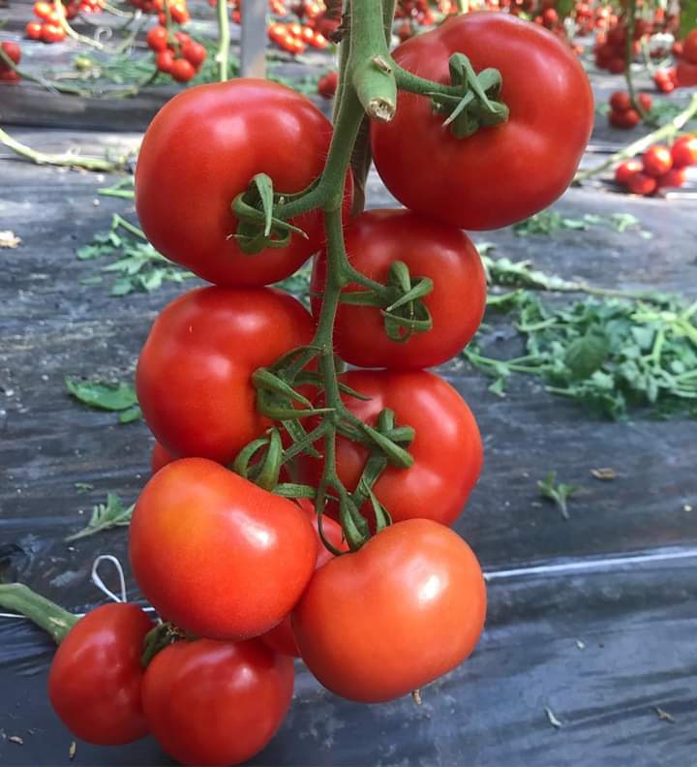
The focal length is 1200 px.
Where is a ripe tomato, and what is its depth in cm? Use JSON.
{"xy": [492, 152], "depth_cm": 44.4}
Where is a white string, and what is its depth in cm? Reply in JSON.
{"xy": [102, 583], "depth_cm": 68.0}
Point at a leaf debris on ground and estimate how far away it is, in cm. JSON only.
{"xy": [107, 397], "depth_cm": 85.2}
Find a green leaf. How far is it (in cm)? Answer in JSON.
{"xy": [105, 517], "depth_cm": 72.1}
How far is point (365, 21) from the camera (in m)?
0.41
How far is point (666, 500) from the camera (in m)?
0.80
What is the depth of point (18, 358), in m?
0.89
